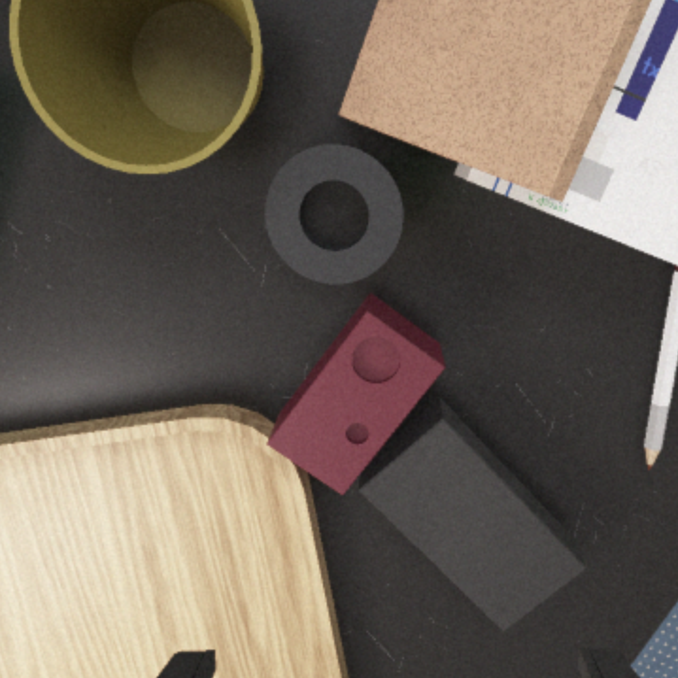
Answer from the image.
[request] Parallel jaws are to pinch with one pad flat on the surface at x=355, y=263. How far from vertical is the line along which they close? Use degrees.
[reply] 0 degrees
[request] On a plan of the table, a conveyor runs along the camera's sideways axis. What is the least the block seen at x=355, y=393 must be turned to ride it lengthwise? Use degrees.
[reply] 54 degrees
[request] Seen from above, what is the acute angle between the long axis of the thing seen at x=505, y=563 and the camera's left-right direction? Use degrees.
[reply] 46 degrees
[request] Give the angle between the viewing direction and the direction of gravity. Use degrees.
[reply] 15 degrees
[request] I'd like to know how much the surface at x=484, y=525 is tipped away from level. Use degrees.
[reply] 0 degrees
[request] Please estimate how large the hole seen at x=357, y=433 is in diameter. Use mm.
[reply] 11 mm
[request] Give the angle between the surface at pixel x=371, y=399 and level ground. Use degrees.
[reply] 0 degrees
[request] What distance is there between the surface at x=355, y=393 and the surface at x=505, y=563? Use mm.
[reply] 120 mm
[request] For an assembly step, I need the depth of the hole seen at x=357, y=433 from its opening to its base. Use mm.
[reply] 4 mm
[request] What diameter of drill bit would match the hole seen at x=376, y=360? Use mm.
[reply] 22 mm
